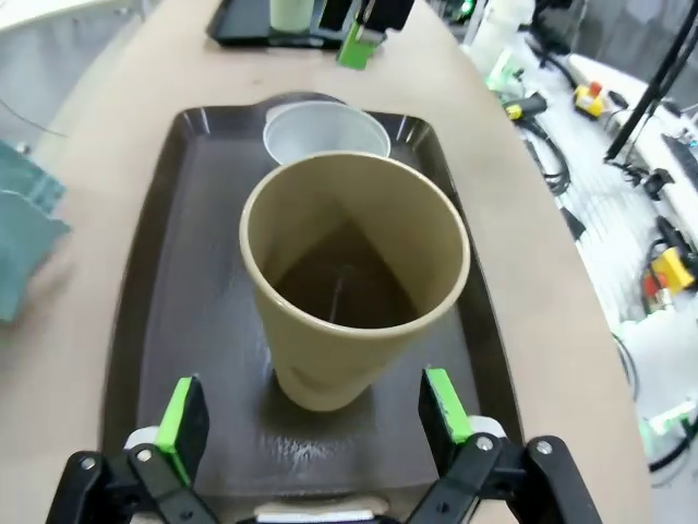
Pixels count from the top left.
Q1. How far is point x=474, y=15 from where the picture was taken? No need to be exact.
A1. About 2.03 metres

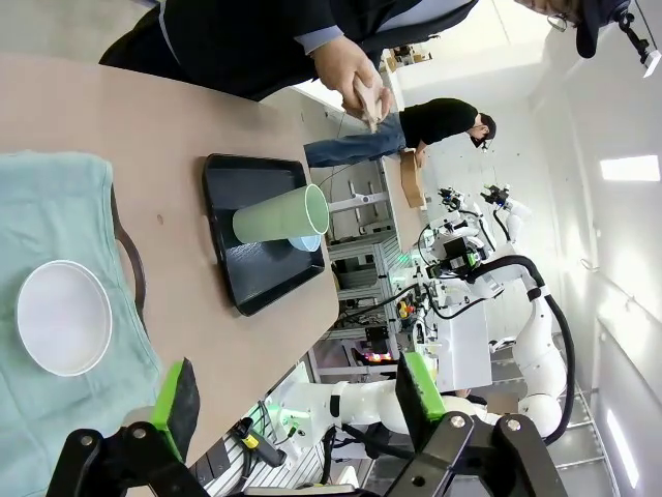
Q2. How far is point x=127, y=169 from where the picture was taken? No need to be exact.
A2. About 0.47 metres

